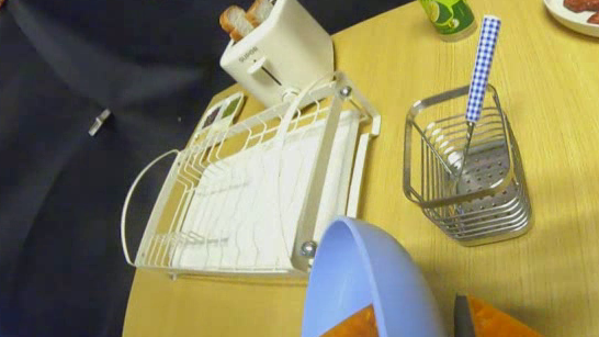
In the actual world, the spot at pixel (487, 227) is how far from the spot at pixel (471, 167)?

0.081 metres.

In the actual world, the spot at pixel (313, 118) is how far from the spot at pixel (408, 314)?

0.454 metres.

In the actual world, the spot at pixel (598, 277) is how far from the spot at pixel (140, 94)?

1.146 metres.

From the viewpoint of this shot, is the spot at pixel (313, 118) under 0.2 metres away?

Nope.

